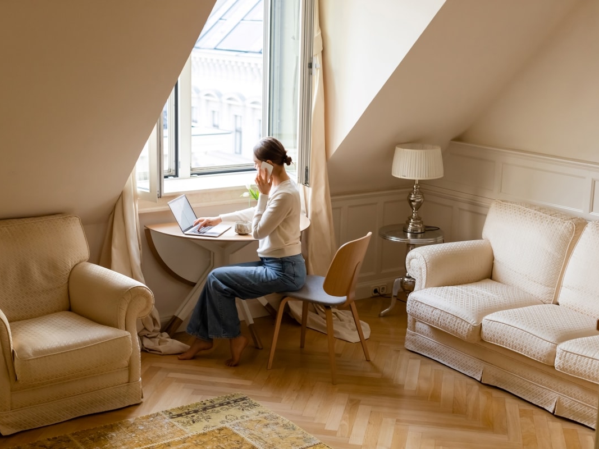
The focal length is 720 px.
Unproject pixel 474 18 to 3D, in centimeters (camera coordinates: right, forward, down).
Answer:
(93, 384, -110)

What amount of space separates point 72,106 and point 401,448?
208cm

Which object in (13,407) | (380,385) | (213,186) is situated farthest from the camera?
(213,186)

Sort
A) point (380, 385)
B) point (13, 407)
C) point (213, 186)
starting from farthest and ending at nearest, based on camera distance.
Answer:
1. point (213, 186)
2. point (380, 385)
3. point (13, 407)

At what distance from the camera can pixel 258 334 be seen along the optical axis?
438cm

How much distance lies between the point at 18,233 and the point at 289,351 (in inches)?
63.6

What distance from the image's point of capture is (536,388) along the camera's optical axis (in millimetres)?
3587

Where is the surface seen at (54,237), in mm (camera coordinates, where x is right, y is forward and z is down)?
(-1254, 3720, 68)

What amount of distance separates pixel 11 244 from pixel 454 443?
231 centimetres

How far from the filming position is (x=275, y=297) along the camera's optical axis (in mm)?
4833

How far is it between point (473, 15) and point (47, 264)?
256 cm

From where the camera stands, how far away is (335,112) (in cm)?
451

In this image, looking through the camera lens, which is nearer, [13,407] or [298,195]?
[13,407]

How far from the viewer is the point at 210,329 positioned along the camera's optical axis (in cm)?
389

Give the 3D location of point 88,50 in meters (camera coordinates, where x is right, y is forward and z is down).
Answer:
(-0.85, 2.93, -0.70)

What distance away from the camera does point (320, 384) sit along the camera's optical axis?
3781 millimetres

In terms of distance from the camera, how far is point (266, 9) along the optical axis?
423cm

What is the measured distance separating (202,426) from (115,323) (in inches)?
25.2

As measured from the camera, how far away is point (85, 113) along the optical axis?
10.7 feet

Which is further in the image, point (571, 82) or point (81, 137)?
point (571, 82)

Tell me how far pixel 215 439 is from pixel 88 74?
165cm

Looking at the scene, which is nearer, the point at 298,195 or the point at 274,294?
the point at 298,195

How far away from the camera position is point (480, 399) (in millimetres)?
3667
